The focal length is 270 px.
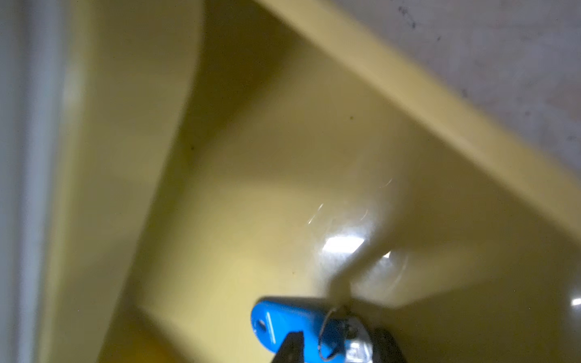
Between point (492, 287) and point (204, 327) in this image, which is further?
point (204, 327)

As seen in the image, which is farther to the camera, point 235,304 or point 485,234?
point 235,304

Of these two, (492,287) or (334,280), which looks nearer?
(492,287)

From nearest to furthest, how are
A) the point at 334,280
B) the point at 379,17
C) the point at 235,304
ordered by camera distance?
the point at 379,17 < the point at 334,280 < the point at 235,304

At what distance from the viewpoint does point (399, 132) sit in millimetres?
81

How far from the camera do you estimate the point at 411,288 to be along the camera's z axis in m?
0.09

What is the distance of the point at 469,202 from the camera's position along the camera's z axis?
73 mm

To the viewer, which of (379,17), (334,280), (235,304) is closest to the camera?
(379,17)

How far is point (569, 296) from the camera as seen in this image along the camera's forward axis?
0.204 ft

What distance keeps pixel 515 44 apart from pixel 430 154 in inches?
1.26

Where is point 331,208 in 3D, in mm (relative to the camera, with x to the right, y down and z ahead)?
(16, 9, 98)

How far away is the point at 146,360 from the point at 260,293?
0.302 ft

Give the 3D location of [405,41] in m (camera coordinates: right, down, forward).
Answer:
(0.033, -0.038, 0.076)

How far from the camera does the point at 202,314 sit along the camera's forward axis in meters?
0.15

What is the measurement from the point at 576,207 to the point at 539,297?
0.03m

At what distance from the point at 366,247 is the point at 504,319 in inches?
1.79

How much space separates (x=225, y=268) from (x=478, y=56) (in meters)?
0.12

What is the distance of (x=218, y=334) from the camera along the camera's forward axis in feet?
0.48

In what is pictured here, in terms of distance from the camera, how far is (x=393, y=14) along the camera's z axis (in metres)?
0.08

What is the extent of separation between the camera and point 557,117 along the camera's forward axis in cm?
5.9

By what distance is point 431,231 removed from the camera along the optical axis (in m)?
0.08

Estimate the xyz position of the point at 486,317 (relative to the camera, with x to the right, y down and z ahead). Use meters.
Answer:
(0.060, 0.039, 0.075)
